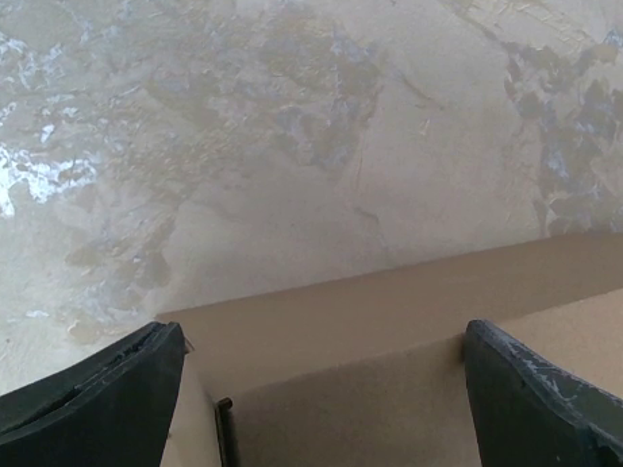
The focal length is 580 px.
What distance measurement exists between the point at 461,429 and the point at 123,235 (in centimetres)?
20.2

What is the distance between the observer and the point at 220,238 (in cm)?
30.8

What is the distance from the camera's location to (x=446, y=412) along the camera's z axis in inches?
5.72

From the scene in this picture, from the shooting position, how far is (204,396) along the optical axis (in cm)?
14.0

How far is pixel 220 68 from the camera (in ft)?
0.995

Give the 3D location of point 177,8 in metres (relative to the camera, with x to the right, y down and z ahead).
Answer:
(-0.066, -0.112, 0.295)

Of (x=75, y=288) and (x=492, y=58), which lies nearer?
(x=75, y=288)

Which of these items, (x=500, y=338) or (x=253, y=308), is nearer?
(x=500, y=338)

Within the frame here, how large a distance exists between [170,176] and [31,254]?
7.4 centimetres

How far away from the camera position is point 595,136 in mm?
389

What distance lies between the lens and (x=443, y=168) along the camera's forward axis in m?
0.350

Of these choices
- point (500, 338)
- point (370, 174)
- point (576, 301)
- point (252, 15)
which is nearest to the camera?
point (500, 338)

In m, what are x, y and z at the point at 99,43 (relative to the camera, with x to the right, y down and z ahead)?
(-0.101, -0.091, 0.284)

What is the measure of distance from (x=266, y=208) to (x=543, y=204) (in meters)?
0.189

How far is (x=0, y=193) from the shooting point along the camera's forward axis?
0.898 ft

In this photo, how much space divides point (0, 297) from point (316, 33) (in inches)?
8.13

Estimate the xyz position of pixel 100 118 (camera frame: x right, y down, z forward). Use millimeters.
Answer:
(-101, -56, 286)

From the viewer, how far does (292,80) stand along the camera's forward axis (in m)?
0.316

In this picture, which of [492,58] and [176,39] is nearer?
[176,39]

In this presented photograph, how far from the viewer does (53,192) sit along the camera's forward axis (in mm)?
281

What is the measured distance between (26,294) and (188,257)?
7.6 centimetres

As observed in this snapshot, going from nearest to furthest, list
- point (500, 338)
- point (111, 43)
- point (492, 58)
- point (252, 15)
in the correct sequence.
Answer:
point (500, 338), point (111, 43), point (252, 15), point (492, 58)

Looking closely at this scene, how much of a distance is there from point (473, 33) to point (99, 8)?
0.698 feet
